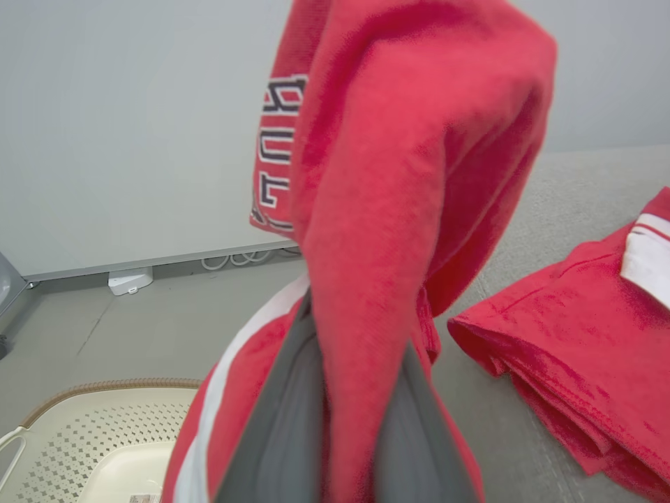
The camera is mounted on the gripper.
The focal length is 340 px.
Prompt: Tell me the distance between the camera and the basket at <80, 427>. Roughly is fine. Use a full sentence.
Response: The camera is separated from the basket at <80, 427> by 478 mm.

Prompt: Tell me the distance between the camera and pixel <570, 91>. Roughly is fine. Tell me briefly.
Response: The camera is separated from pixel <570, 91> by 603 mm.

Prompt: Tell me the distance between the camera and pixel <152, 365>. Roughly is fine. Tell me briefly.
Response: The camera is separated from pixel <152, 365> by 665 mm.

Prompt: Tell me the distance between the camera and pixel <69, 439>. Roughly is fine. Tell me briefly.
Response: The camera is separated from pixel <69, 439> by 471 mm.

